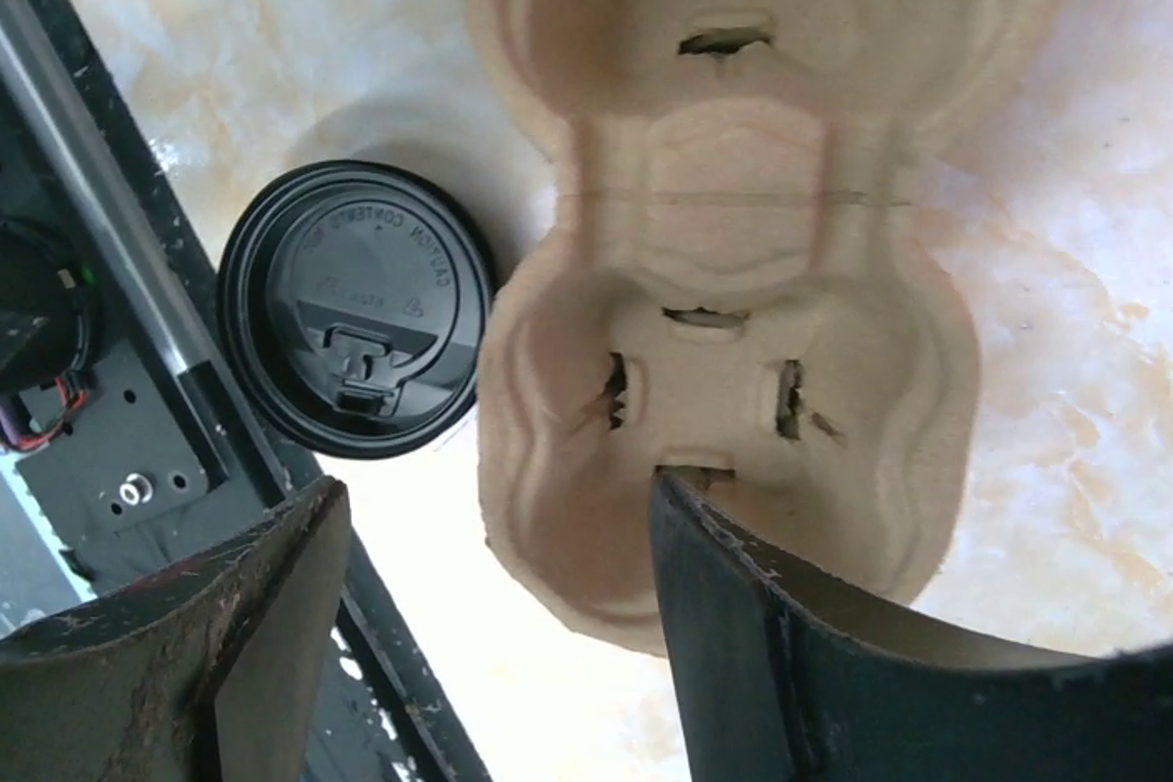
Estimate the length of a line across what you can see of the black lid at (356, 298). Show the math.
True size ~ 9.4 cm
Opposite edges: (356, 162), (356, 457)
Size in the image = 457 - 162 = 295 px
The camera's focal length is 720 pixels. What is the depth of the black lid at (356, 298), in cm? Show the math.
Distance from the camera = focal length * true size / size in the image = 720 * 9.4 / 295 = 22.9 cm
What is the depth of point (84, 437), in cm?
30.7
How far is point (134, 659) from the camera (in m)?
0.063
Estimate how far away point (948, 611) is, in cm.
24.0
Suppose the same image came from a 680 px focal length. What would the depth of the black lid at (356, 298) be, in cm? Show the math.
Distance from the camera = focal length * true size / size in the image = 680 * 9.4 / 295 = 21.7 cm
